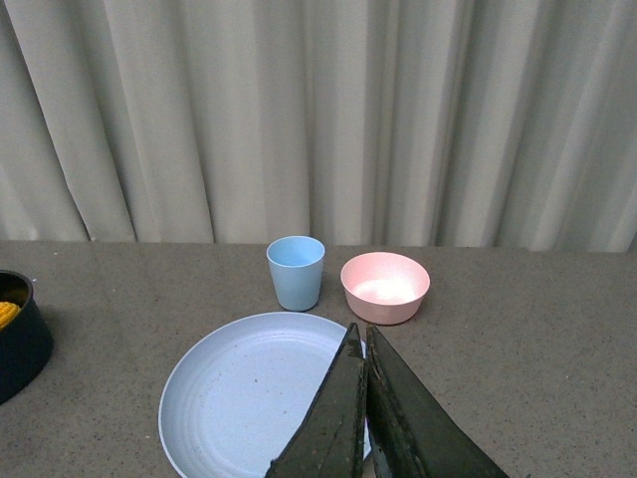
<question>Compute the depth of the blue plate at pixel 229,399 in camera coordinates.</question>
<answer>16.1 in.</answer>
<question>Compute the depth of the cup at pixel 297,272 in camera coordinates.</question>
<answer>19.5 in.</answer>
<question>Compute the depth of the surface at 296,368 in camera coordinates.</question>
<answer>17.6 in.</answer>
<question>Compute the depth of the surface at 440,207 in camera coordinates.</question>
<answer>27.3 in.</answer>
